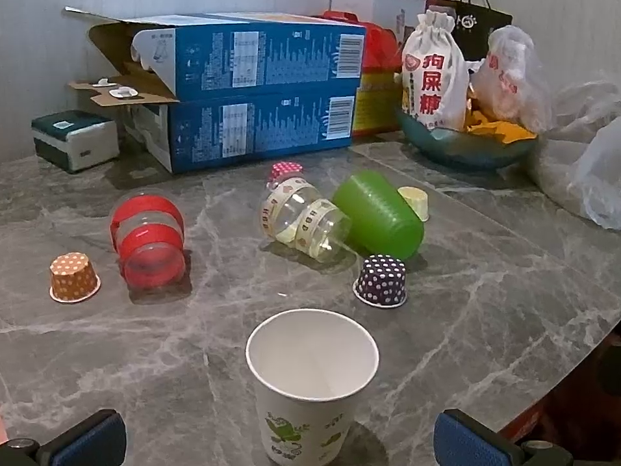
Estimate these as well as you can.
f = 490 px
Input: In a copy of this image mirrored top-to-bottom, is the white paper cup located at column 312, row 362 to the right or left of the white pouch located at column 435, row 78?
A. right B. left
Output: B
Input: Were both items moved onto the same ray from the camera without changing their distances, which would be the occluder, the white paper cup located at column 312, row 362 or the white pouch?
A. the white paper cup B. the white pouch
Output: A
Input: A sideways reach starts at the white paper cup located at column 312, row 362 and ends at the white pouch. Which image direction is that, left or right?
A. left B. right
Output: B
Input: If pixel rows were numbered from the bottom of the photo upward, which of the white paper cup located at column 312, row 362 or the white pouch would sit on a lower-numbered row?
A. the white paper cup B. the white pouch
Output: A
